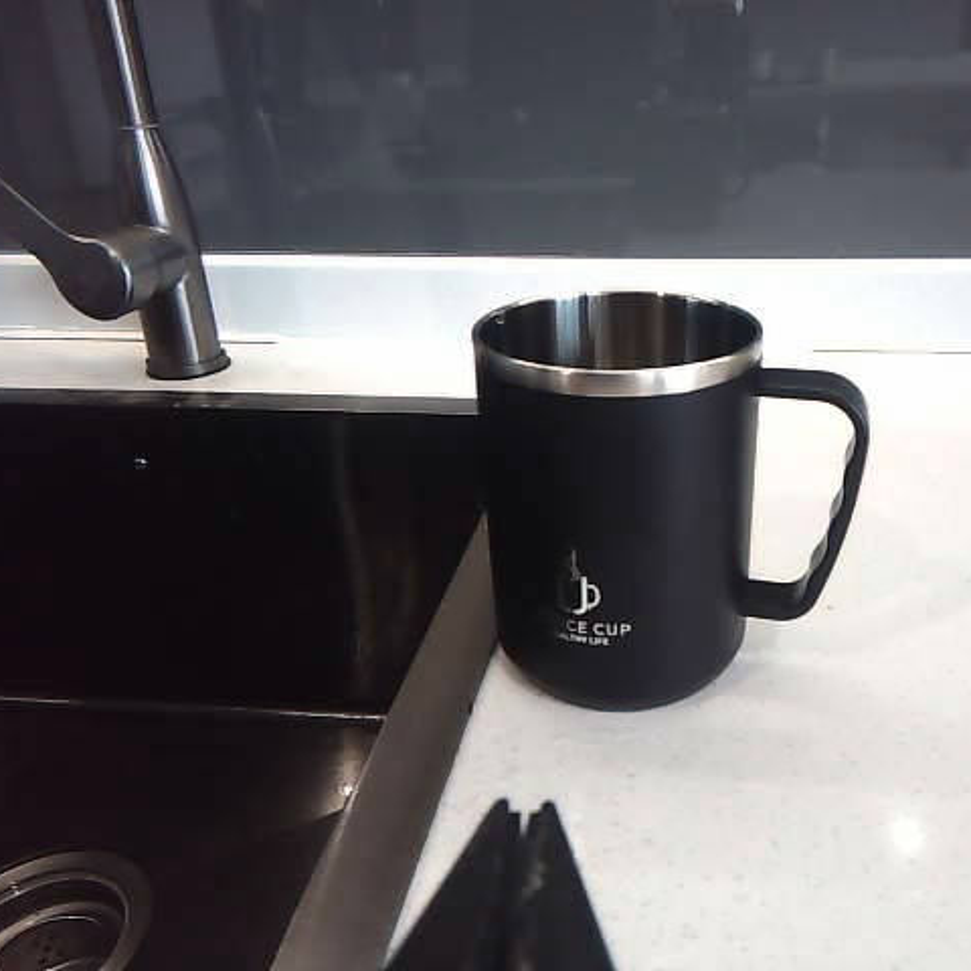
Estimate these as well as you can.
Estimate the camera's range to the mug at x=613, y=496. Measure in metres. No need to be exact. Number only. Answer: 0.24
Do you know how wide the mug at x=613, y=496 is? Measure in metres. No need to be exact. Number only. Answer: 0.10
